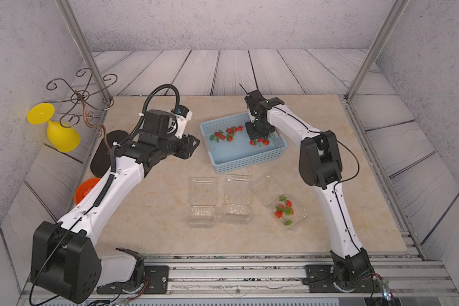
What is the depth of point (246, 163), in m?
0.962
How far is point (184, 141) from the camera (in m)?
0.718
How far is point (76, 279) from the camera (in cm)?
39.9
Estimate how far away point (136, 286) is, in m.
0.665
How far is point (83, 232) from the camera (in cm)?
41.7
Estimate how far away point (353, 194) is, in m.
0.919
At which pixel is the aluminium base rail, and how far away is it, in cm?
(187, 273), 76.0 cm
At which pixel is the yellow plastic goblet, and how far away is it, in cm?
(63, 136), 78.9 cm
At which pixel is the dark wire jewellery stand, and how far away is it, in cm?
(82, 95), 80.2 cm
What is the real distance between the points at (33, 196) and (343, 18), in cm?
121.8
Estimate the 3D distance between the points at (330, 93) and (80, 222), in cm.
118.6
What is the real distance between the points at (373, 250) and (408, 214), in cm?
22.6
